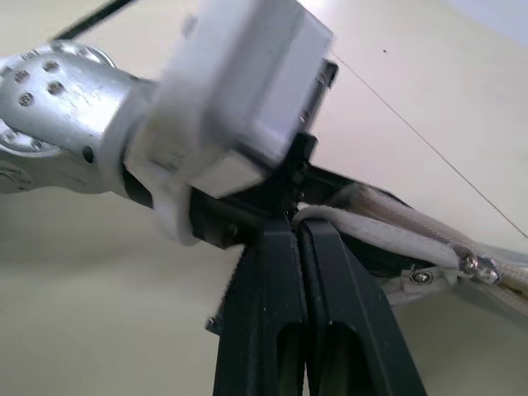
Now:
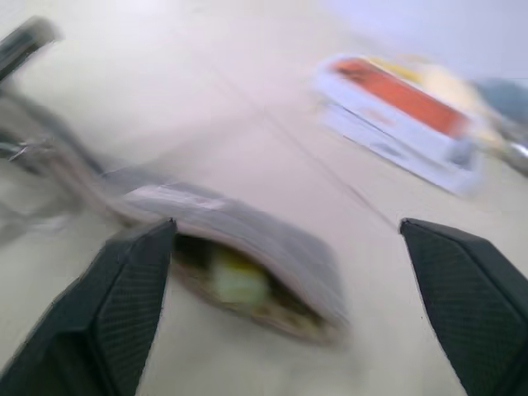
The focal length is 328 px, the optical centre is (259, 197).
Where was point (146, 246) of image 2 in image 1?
on the gripper
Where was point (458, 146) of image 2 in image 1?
out of view
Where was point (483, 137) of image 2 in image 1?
out of view
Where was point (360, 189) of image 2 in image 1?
out of view
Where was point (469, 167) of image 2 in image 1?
out of view
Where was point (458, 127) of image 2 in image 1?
out of view
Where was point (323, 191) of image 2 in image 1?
out of view
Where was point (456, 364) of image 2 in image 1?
on the gripper
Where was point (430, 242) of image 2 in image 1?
on the gripper
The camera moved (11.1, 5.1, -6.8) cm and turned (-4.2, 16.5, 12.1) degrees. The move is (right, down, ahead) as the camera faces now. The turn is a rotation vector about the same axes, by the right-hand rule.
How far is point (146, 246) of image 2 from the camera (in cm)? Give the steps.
In image 1: it moves with the camera, so can't triangulate
Estimated depth ≈ 7.8 cm
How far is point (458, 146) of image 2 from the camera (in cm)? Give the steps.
In image 1: out of view, so can't triangulate
Estimated depth ≈ 35.0 cm
